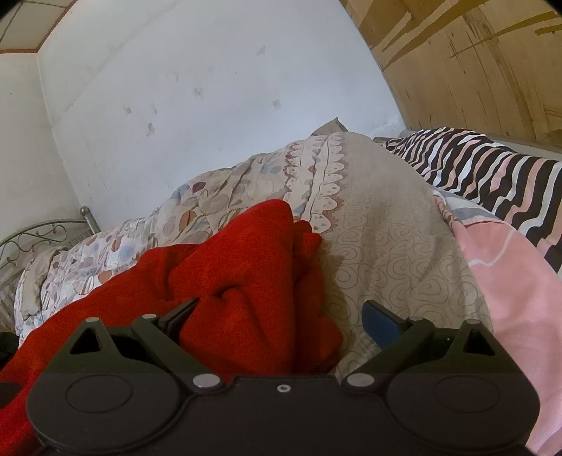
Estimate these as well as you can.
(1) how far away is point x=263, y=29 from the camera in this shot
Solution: 111.3 cm
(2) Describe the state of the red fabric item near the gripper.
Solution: It is crumpled and bunched up.
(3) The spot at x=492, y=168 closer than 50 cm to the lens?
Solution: Yep
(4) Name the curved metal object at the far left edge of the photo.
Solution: A metal bed frame
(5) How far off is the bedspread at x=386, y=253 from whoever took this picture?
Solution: 18.5 cm
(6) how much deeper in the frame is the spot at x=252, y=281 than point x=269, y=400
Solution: 7.0 cm
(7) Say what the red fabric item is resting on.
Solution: The red fabric item is resting on a bed covered with patterned bedding.
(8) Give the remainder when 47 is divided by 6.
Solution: 5
